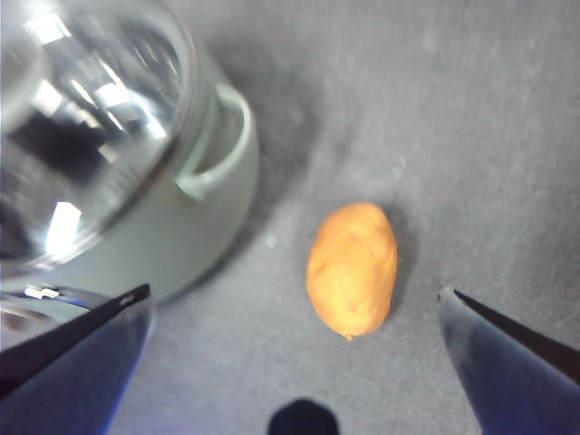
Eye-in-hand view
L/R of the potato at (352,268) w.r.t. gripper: right
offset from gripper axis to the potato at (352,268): right: 3.7 centimeters, down: 5.7 centimeters
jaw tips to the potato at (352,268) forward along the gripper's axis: 12.3 centimeters
